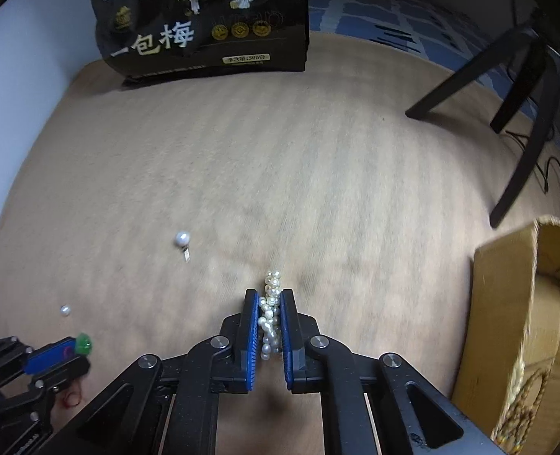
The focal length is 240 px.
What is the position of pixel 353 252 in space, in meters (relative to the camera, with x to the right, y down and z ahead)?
(0.043, 0.014, 0.133)

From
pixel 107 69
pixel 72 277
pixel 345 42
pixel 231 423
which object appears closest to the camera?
pixel 231 423

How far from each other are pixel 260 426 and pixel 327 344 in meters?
0.080

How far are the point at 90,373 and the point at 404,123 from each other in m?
0.328

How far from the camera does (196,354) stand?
68mm

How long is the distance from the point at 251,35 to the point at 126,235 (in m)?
0.202

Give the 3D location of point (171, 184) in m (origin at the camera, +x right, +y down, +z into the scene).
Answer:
(-0.080, -0.032, 0.160)

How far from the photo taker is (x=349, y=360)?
2.67 inches

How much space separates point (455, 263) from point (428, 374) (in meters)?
0.073

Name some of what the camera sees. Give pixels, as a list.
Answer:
- cardboard box (519,325)
- beaded strand (519,413)
- bunched pearl necklace (269,314)

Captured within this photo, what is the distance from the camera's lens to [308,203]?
0.146 metres

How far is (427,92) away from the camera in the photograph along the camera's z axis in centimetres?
18.1

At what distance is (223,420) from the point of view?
101 millimetres

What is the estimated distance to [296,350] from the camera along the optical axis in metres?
0.074

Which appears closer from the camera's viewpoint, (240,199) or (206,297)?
(206,297)

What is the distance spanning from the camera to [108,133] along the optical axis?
194 millimetres

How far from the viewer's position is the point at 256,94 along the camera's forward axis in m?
0.187

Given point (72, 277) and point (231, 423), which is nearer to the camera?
point (231, 423)
